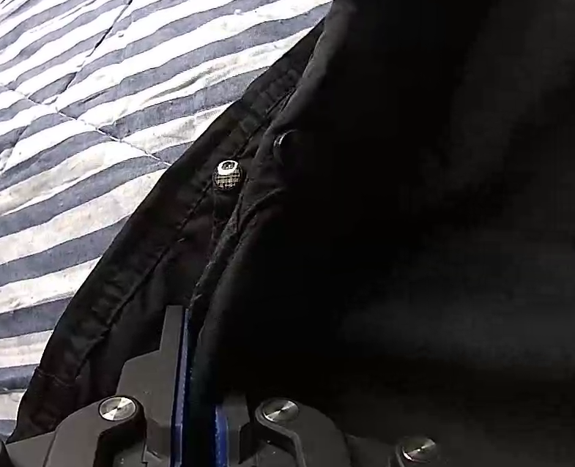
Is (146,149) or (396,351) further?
(146,149)

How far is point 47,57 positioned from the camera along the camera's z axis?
0.192 m

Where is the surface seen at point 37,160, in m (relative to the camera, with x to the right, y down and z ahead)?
(-0.104, -0.030, 0.168)

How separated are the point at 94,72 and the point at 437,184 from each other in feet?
0.489

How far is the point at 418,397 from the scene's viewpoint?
0.115 m

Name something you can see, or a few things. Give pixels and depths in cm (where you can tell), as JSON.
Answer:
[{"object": "button", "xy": [228, 172]}, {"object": "striped quilted bed", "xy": [51, 69], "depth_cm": 18.7}, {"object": "pants", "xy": [527, 143], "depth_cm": 12.0}]

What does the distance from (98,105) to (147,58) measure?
28mm

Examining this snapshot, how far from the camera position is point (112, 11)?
0.191 metres

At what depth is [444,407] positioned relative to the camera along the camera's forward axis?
0.112 m

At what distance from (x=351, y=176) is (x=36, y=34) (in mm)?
199

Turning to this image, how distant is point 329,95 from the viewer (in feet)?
0.350

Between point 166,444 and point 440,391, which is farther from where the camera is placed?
point 440,391

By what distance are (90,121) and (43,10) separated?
0.109 meters

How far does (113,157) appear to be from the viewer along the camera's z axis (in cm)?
15.8

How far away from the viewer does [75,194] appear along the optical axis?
15.7 centimetres

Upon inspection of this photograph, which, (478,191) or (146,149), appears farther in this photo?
(146,149)

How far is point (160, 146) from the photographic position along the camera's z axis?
6.08 inches

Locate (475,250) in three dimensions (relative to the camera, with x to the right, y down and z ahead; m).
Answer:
(0.053, 0.005, 0.119)
